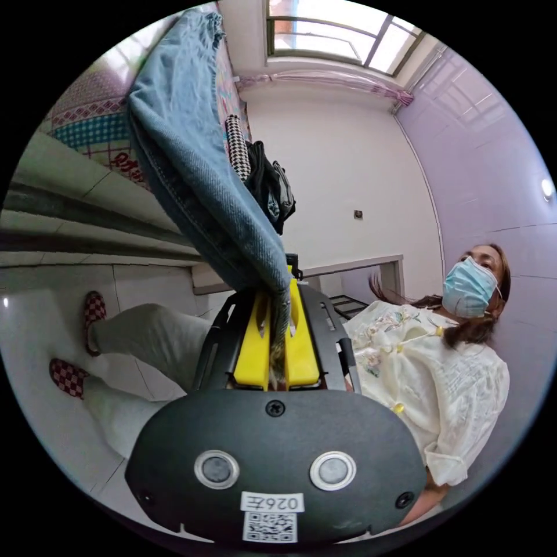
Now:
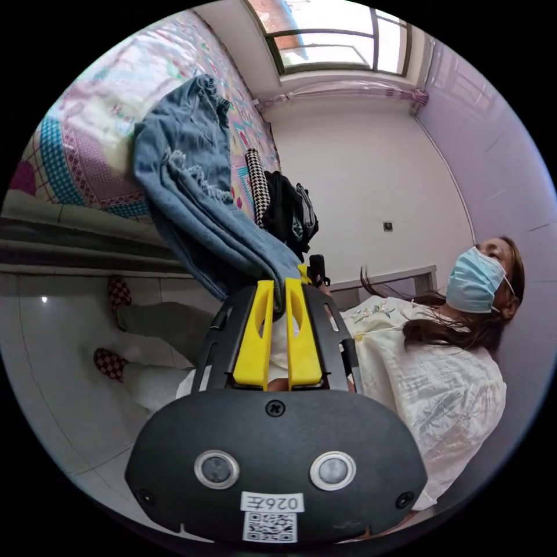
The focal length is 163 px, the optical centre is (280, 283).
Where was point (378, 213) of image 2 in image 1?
[349, 200]
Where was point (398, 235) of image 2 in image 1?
[367, 224]
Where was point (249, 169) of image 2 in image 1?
[228, 135]
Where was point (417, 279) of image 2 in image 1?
[383, 266]
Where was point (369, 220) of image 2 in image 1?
[340, 207]
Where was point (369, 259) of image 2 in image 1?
[338, 245]
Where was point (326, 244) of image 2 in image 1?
[296, 229]
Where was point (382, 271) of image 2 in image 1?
[349, 257]
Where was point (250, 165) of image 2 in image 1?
[230, 131]
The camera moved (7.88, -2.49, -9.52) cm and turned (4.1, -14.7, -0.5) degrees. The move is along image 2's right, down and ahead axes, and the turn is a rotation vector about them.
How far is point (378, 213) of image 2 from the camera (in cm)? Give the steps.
In image 1: (349, 200)
Lens distortion: too large to triangulate
Estimated depth ≈ 138.0 cm
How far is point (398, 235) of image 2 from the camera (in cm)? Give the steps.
In image 1: (367, 224)
Lens distortion: too large to triangulate
Estimated depth ≈ 134.2 cm
